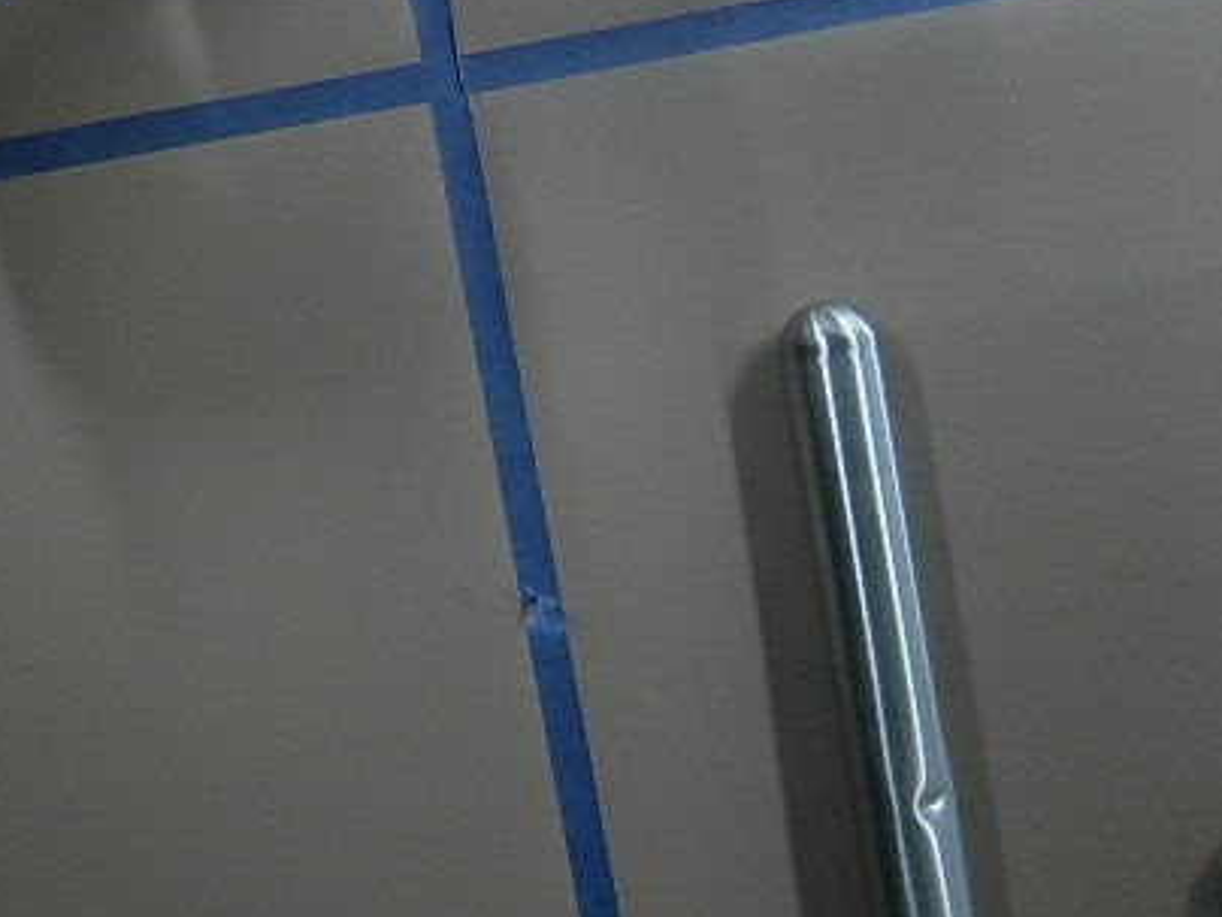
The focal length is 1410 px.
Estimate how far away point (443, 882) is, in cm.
34.6
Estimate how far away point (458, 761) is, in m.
0.346
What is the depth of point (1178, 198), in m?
0.348
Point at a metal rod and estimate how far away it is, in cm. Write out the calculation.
Pixel: (839, 404)
Edges: (849, 673), (930, 658)
Size in pixels = sqrt((930 - 849)^2 + (673 - 658)^2) = 82 px
Physical size ≈ 1.9 cm
Depth = focal length * physical size / size in pixels = 1410 * 1.9 / 82 = 32.7 cm
